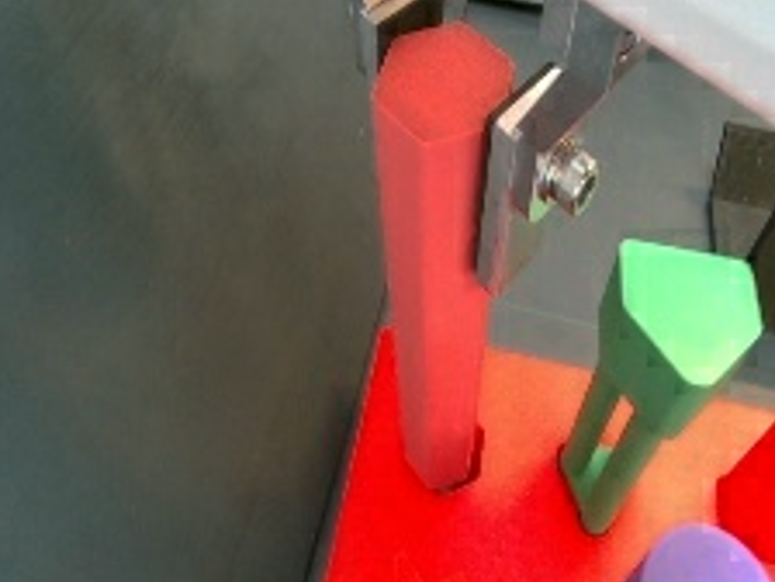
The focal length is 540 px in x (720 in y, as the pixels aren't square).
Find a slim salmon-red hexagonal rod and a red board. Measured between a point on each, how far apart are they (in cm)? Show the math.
Slim salmon-red hexagonal rod: pixel (437, 91), depth ≈ 11.9 cm
Red board: pixel (534, 580), depth ≈ 22.2 cm
Difference in the image plane ≈ 12.6 cm
Depth difference = 22.2 - 11.9 = 10.3 cm
Distance = √(difference in the image plane² + depth difference²) = √(12.6² + 10.3²) = 16.3 cm
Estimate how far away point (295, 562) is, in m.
0.259
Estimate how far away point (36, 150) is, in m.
0.206
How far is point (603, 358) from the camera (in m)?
0.176
